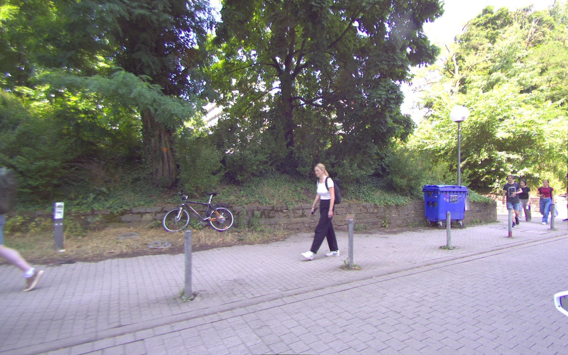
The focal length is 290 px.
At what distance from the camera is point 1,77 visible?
13993mm

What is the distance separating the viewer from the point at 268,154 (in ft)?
32.1

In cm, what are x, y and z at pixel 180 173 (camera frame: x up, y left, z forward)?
(15, 270, 745)

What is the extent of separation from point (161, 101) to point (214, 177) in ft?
7.95

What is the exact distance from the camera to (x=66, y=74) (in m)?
4.81

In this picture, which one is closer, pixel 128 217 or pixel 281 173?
pixel 128 217

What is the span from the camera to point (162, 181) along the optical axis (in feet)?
26.6

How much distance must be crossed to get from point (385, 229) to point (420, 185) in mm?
2661

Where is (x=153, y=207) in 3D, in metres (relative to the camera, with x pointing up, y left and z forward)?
(-0.63, 3.17, 6.96)

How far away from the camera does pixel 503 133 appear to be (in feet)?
54.1

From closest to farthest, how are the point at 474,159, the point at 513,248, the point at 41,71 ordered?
the point at 41,71 → the point at 513,248 → the point at 474,159

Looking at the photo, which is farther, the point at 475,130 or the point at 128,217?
the point at 475,130

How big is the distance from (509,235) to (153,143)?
32.4ft

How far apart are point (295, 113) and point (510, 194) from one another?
937cm

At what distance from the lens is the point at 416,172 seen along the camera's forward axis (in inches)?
386

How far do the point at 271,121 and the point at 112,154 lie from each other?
519 centimetres

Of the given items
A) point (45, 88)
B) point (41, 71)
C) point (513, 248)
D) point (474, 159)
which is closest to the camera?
point (41, 71)

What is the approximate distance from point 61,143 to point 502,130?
59.9ft

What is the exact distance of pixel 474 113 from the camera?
14.4 meters

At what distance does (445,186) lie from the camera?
9.26 m

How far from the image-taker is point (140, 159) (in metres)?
8.37

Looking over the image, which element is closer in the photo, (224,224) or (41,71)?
(41,71)

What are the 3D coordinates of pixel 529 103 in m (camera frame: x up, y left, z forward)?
(4.12, -13.79, 16.54)
